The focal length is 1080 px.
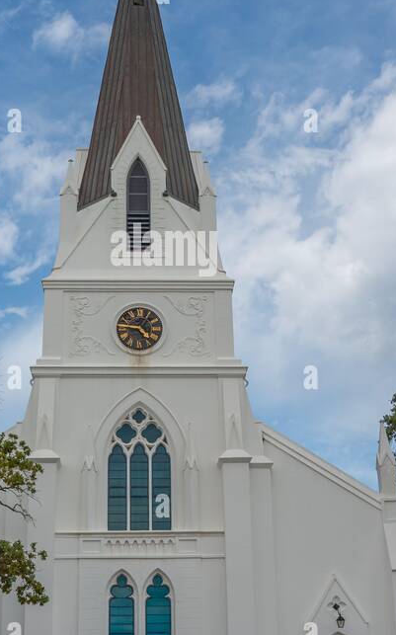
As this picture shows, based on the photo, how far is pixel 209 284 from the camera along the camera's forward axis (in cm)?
3348

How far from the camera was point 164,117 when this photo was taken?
123ft

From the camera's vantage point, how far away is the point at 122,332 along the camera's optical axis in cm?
3265

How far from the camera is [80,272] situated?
33.5 m

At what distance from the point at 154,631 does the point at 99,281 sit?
10.4 m

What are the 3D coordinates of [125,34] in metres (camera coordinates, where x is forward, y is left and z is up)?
(39.52, 2.66, 10.46)

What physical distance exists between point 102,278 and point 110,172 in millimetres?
4507

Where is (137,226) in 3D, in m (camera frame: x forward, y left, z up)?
(34.94, 1.96, 2.96)

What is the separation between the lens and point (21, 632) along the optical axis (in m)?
28.2

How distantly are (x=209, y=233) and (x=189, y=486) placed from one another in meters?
8.81

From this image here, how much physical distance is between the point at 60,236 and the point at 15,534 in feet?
32.5

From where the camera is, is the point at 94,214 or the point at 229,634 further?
the point at 94,214

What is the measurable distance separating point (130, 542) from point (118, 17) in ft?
67.1

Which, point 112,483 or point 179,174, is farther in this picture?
point 179,174

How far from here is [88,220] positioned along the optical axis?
114 feet

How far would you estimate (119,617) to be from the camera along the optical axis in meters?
29.4

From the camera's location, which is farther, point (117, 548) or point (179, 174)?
point (179, 174)

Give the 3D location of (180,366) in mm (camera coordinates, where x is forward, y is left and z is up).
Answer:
(32034, 534, -1463)

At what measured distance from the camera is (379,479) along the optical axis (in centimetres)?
3232

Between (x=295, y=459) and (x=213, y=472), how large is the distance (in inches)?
106

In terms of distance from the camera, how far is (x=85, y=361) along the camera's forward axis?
3201 cm
